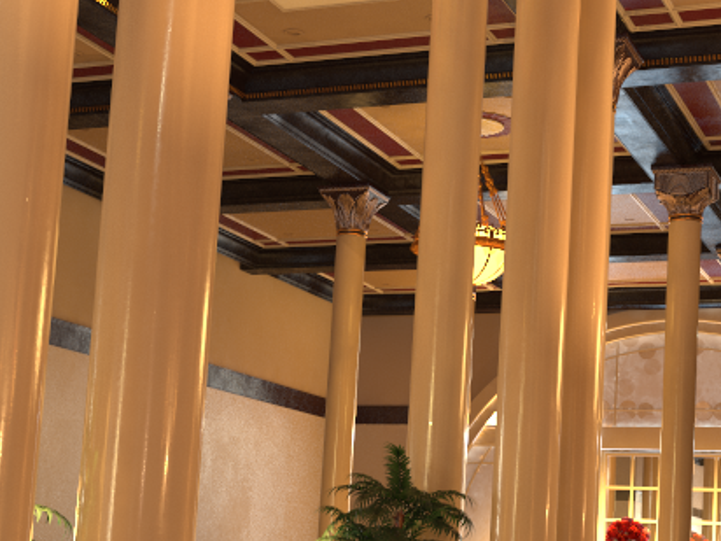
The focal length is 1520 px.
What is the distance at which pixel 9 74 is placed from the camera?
376 centimetres

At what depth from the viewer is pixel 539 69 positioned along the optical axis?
27.5ft

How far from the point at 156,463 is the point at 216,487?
1847 centimetres

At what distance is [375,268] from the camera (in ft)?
74.8

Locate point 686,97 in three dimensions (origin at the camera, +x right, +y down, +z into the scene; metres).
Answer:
(3.23, -1.70, 15.12)

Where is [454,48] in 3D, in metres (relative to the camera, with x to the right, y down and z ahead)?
(0.58, -1.37, 9.53)

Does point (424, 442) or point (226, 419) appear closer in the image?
point (424, 442)

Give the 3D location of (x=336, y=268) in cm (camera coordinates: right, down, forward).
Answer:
(-25, -1, 1795)

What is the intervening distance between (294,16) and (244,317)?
413 inches

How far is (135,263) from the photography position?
14.6 ft

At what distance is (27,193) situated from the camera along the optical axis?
374cm

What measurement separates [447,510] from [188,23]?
4.26m

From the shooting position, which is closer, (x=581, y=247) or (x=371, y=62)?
(x=581, y=247)

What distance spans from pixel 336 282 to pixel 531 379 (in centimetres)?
995

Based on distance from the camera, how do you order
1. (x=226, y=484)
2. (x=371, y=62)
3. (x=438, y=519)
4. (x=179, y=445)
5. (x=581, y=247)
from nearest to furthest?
1. (x=179, y=445)
2. (x=438, y=519)
3. (x=581, y=247)
4. (x=371, y=62)
5. (x=226, y=484)

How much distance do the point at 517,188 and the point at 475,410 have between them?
17.9 meters

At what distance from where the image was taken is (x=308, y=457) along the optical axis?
2557 cm

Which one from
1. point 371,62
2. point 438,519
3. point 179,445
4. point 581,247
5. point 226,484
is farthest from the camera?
point 226,484

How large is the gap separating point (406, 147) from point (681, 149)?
10.1ft

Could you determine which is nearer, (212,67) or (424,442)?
(212,67)

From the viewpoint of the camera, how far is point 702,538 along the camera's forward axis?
24201 millimetres

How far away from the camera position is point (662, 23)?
520 inches

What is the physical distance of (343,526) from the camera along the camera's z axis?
8.61 meters
